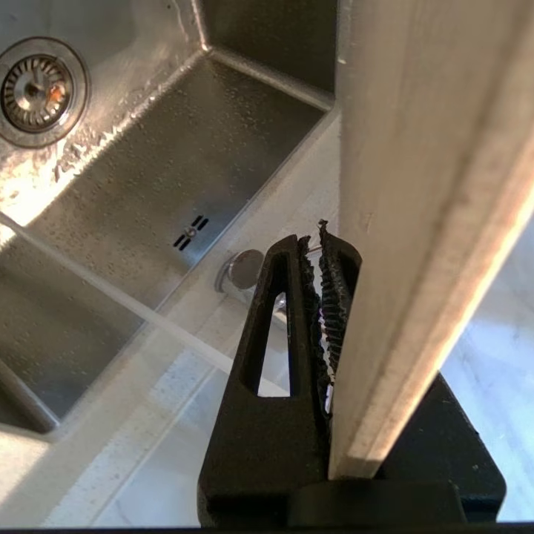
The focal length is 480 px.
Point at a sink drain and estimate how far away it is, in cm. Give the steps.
Location: (37, 91)
Endpoints: (36, 38), (36, 147)
Span in the image = 147 - 38 = 109 px
Real span: about 11.4 cm
Distance from the camera = focal length * real span / span in the image = 480 * 11.4 / 109 = 50.2 cm
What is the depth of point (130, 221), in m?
0.56
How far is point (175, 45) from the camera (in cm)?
61.9
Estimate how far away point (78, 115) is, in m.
0.56
